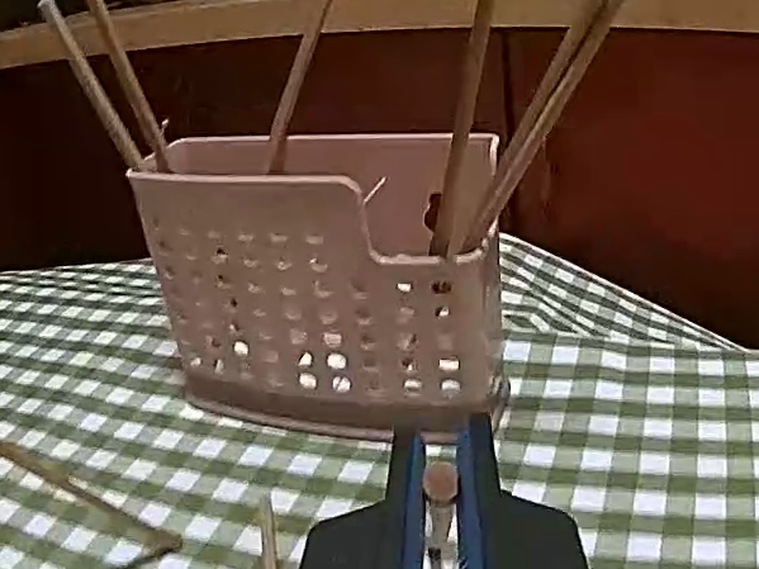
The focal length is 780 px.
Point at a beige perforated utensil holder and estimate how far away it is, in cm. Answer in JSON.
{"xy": [307, 302], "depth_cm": 37.4}
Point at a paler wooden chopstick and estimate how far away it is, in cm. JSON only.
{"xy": [160, 537], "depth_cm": 33.9}
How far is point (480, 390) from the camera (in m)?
0.384
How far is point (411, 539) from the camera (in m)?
0.093
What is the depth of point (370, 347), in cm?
37.8
